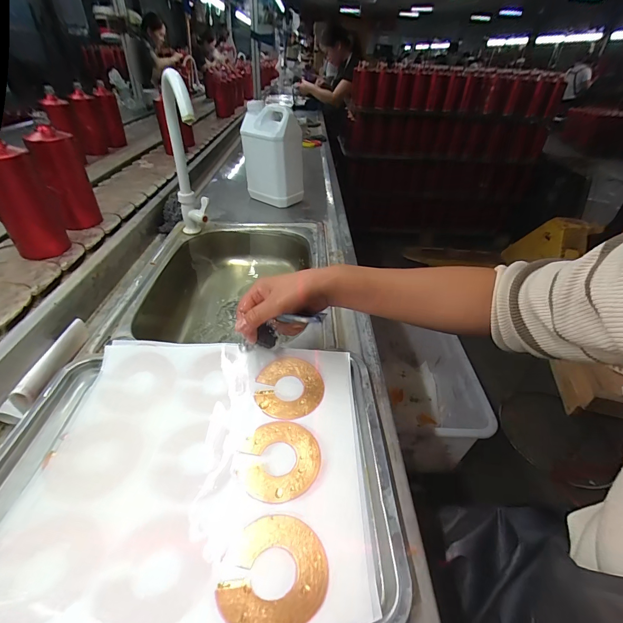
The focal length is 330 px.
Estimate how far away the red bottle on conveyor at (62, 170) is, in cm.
68.2
